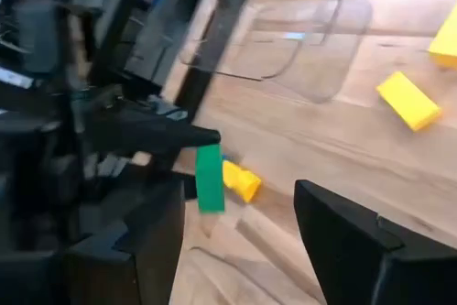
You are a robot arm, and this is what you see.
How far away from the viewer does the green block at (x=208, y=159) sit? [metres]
Depth: 0.181 m.
